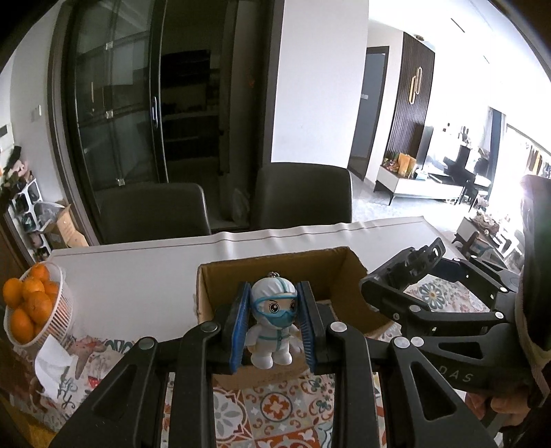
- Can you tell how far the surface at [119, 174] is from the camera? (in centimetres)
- 118.2 cm
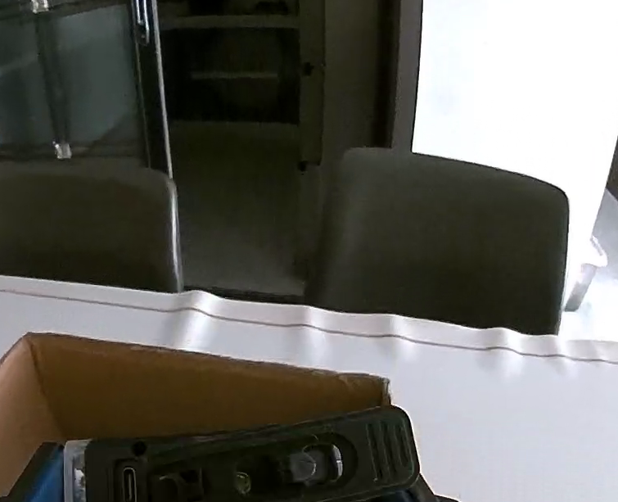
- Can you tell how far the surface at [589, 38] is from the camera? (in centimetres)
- 110.2 cm
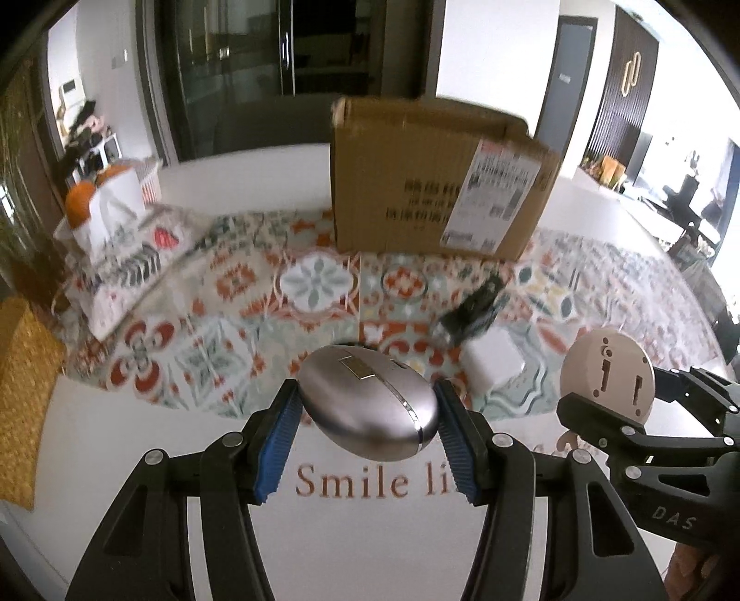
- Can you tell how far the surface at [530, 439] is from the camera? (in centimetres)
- 19.6 cm
